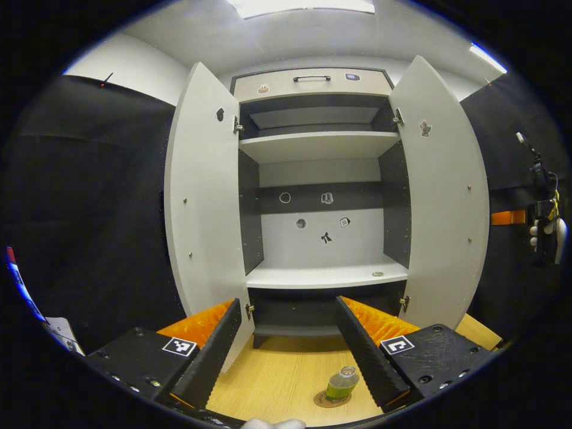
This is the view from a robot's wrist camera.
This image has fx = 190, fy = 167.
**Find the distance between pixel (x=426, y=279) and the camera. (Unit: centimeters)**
31.9

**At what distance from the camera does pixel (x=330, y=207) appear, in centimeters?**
68.6

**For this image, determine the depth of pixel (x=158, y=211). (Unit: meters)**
0.803

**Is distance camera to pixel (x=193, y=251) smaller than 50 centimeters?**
Yes.

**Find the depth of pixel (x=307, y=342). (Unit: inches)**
20.9

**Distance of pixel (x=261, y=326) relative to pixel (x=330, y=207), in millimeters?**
526

